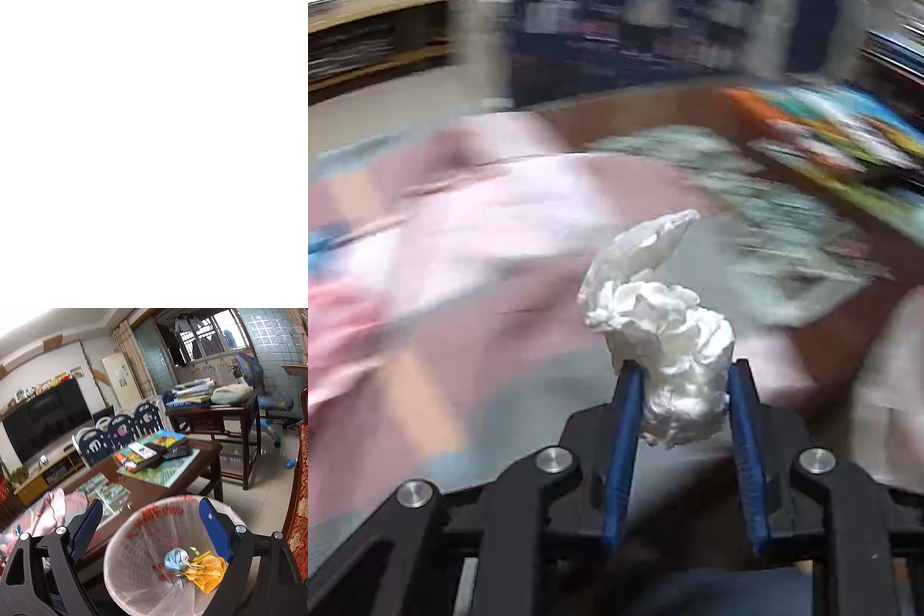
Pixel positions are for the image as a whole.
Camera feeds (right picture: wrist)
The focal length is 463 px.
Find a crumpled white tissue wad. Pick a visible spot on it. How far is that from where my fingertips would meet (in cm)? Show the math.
Where the fingertips would meet: pixel (681, 380), depth: about 13.1 cm
Crumpled white tissue wad: pixel (667, 354), depth: about 11.5 cm
Forward = object depth - fingertip depth = 11.5 - 13.1 = -1.6 cm
Right of the fingertips: about -0.4 cm
Down from the fingertips: about -1.1 cm
Straight-line distance = sqrt(forward^2 + right^2 + down^2) = sqrt((-1.6)^2 + (-0.4)^2 + (-1.1)^2) = 2.0 cm
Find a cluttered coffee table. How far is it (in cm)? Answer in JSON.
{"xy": [522, 241], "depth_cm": 40.3}
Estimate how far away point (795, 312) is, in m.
0.397
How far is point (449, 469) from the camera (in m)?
0.240
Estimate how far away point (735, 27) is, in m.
1.733
